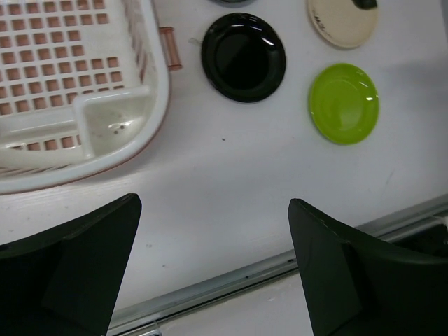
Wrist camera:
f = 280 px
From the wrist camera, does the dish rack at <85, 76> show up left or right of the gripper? left
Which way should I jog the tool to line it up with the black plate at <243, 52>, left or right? right
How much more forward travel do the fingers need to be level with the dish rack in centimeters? 27.5 centimeters
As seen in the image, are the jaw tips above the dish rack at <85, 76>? no
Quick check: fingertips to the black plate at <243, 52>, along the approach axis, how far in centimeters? 36.8 centimeters
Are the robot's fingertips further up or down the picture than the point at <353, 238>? up
